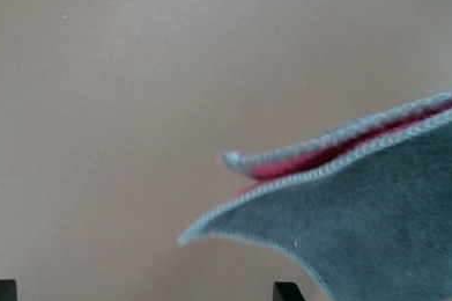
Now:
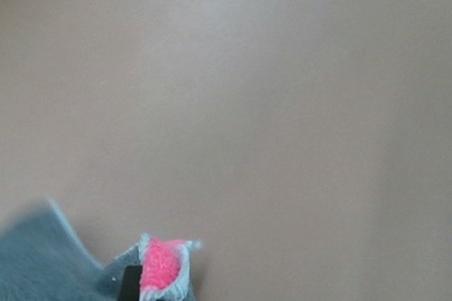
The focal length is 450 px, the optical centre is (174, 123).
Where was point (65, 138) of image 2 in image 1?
[4, 55]
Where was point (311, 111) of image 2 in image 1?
[257, 124]
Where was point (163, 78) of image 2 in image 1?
[127, 36]
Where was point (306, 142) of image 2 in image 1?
[244, 151]
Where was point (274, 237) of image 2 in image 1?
[186, 231]
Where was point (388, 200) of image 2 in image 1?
hidden
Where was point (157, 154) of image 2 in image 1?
[97, 108]
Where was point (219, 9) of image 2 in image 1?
out of view
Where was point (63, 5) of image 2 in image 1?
out of view
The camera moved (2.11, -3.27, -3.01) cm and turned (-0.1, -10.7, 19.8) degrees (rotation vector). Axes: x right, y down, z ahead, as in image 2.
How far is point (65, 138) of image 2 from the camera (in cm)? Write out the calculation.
Match in image 1: (4, 55)
Lens distortion: small
With the camera's turn undone = (4, 55) rotated by (0.1, 10.7, -19.8) degrees = (81, 102)
Disparity in y = 102 - 138 = -36 px
Pixels from centre = 102 - 123 = -21 px
Depth = (focal length × move down - pixels from centre × move ahead) / disparity = (450 × (-3.27) - (-21) × (-3.01)) / (-36) = (-1471.5 - 63.21) / (-36) = -1534.71 / (-36) = 42.6 cm
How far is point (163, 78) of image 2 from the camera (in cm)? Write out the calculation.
Match in image 1: (127, 36)
Lens distortion: small
With the camera's turn undone = (127, 36) rotated by (0.1, 10.7, -19.8) degrees = (183, 42)
Disparity in y = 42 - 78 = -36 px
Pixels from centre = 42 - 123 = -81 px
Depth = (focal length × move down - pixels from centre × move ahead) / disparity = (450 × (-3.27) - (-81) × (-3.01)) / (-36) = (-1471.5 - 243.81) / (-36) = -1715.31 / (-36) = 47.6 cm
